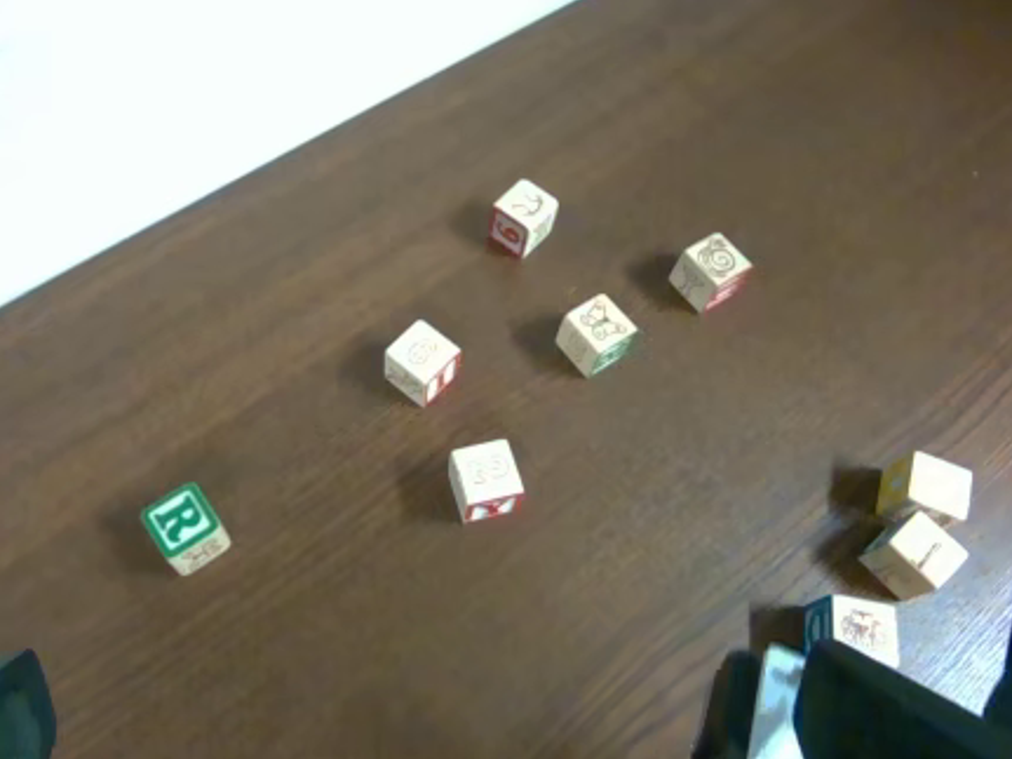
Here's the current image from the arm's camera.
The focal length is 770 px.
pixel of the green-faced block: 184,522
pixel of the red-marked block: 484,482
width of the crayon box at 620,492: Can't see any crayon box.
